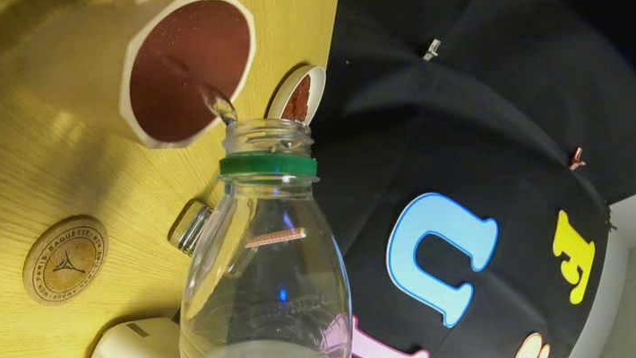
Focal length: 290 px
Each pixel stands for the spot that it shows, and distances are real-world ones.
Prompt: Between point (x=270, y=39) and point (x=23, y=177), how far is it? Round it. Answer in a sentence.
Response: Measured point to point, point (x=23, y=177) and point (x=270, y=39) are 36 cm apart.

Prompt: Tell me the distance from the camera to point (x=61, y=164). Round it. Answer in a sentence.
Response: From the viewpoint of this photo, point (x=61, y=164) is 15 cm away.

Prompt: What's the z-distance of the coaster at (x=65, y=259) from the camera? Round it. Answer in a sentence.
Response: In this image, the depth of the coaster at (x=65, y=259) is roughly 17 cm.

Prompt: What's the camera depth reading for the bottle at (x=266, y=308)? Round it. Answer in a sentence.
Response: From the lens, the bottle at (x=266, y=308) is about 8 cm away.

